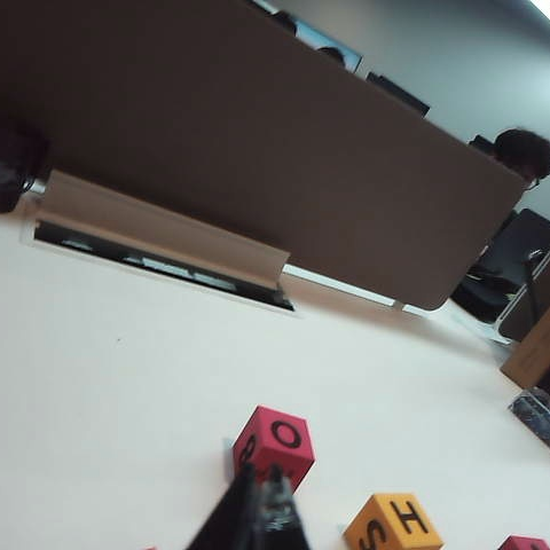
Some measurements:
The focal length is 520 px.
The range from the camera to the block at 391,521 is 16.6 inches.
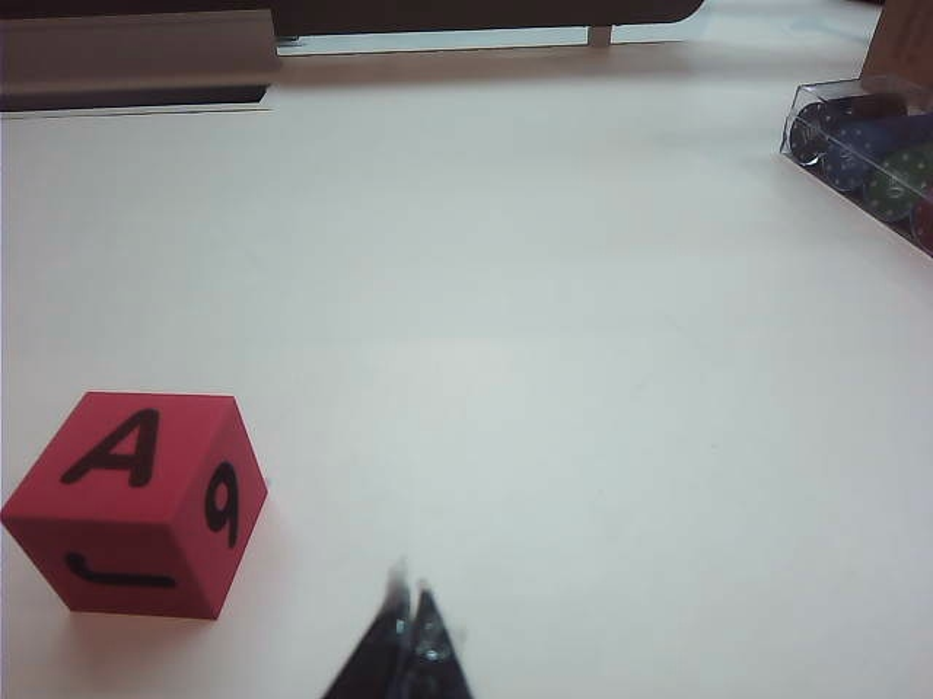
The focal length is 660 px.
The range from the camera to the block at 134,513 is 7.3 inches.
